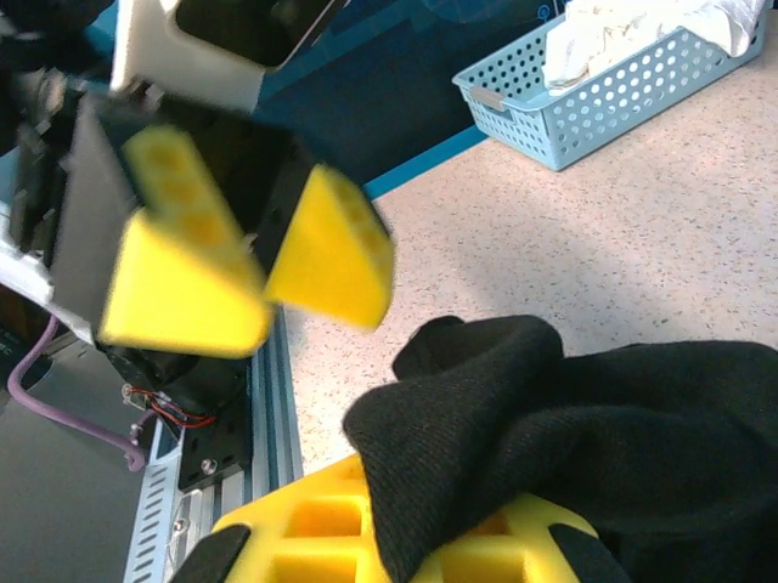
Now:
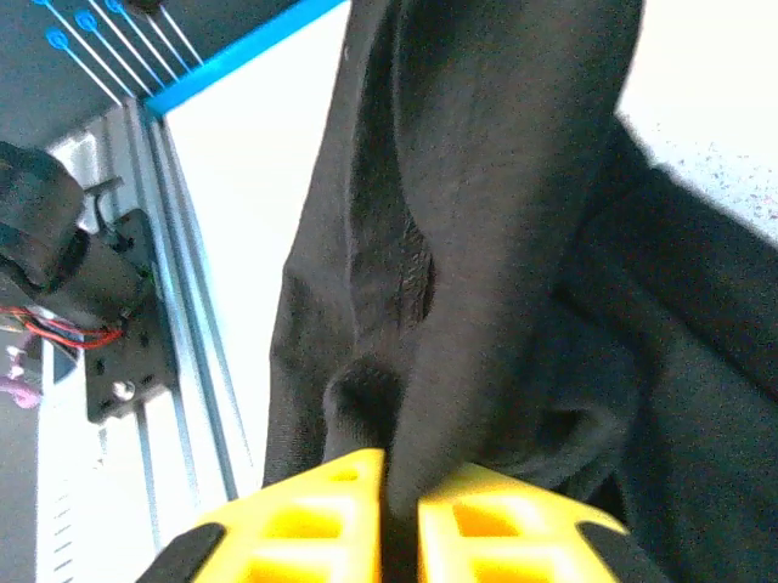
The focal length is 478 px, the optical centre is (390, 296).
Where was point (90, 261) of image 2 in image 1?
[204, 360]
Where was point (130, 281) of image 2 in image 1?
[228, 378]
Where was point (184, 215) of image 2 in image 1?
[277, 331]
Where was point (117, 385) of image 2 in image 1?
[204, 461]
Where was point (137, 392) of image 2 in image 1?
[218, 469]
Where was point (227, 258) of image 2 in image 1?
[305, 367]
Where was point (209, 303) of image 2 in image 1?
[285, 402]
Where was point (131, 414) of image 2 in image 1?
[211, 487]
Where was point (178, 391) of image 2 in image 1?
[249, 471]
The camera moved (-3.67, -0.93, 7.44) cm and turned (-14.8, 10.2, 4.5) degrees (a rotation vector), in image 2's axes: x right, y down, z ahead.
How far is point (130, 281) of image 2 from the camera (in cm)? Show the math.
Match in image 1: (228, 378)
Lens distortion: small
Corrected for the turn = (228, 378) rotated by (14.8, -10.2, -4.5) degrees = (132, 272)
Parallax in y = 272 - 281 = -9 px, too small to triangulate
Depth by eye ≈ 36.4 cm
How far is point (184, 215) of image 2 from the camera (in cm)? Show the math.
Match in image 1: (277, 331)
Lens distortion: small
Corrected for the turn = (277, 331) rotated by (14.8, -10.2, -4.5) degrees = (178, 218)
Parallax in x = 178 - 184 = -6 px, too small to triangulate
Depth by eye ≈ 42.5 cm
